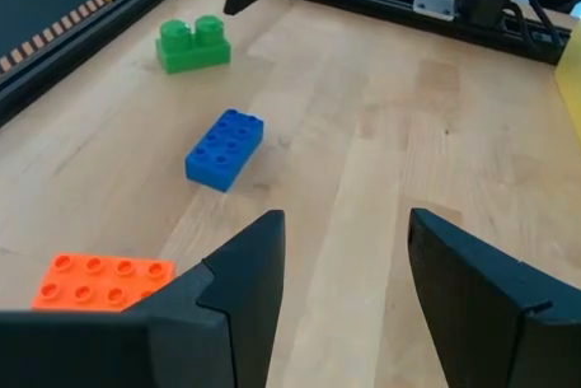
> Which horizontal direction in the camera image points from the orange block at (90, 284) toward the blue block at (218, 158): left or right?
Right
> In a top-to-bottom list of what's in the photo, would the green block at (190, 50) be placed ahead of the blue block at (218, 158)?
Yes
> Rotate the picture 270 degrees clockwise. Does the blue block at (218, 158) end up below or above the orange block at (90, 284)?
Above
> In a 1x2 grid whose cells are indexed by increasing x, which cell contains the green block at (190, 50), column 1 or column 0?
Column 0
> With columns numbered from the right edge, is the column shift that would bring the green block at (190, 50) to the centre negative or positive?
Negative
